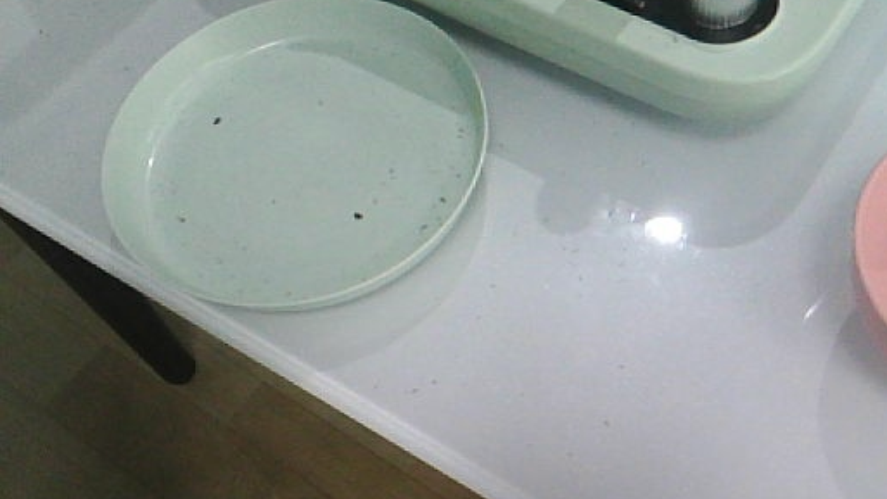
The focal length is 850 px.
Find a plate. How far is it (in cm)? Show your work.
Location: (296, 154)
Edge pixels: (104, 151), (484, 151)
Apparent span = 484 - 104 = 380 px
Real span ≈ 18.4 cm
Distance = focal length * real span / apparent span = 850 * 18.4 / 380 = 41.2 cm
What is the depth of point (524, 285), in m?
0.389
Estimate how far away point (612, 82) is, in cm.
39.4
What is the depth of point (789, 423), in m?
0.355
